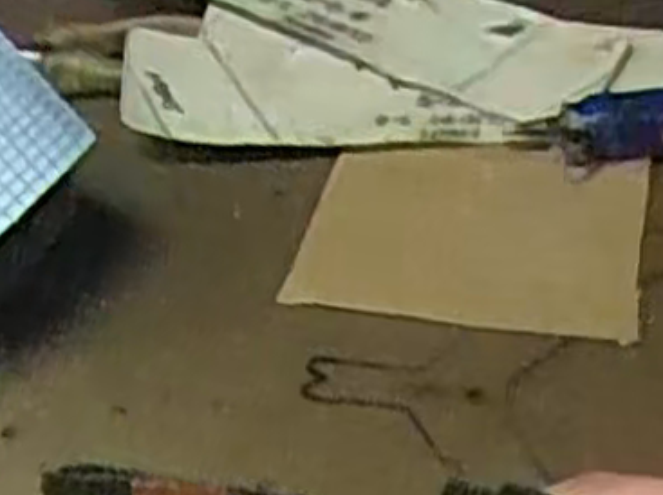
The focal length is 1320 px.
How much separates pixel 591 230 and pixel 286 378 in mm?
158

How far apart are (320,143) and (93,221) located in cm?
11.3

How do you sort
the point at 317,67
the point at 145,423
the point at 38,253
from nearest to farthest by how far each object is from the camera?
the point at 145,423 → the point at 38,253 → the point at 317,67

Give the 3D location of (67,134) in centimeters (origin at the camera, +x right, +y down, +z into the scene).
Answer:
(-9.7, -4.2, 48.2)

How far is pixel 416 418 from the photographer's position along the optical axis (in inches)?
18.24

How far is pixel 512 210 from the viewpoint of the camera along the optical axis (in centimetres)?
56.7

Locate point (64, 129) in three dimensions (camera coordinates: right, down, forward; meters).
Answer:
(-0.099, -0.044, 0.481)

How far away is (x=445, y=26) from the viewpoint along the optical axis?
658 mm

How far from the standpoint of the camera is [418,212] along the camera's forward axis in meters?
0.57

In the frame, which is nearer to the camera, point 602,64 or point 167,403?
point 167,403

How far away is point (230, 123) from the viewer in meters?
0.60

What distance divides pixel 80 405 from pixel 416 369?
4.84 inches

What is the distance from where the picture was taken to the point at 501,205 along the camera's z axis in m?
0.57

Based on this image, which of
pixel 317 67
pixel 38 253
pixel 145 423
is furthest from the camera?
pixel 317 67

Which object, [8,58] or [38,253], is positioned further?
[38,253]

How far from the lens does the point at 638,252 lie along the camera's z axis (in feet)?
1.75

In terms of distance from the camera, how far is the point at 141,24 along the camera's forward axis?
65.5 cm

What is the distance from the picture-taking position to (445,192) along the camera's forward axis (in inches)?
22.80

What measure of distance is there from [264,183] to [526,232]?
11.6cm

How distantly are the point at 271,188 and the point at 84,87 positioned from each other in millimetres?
129

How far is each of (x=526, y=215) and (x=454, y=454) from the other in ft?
0.47

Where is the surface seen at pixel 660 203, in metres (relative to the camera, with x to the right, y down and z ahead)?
(0.133, -0.018, 0.551)
